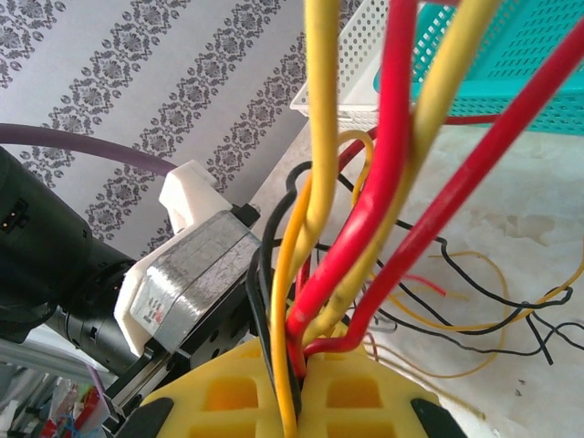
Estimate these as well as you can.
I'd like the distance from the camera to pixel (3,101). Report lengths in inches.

22.7 inches

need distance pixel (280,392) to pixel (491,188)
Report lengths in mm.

360 millimetres

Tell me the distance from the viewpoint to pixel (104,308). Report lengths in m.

0.186 metres

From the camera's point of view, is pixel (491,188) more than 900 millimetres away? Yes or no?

No

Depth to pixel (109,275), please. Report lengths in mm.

202 millimetres

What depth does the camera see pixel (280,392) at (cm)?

6.5 centimetres

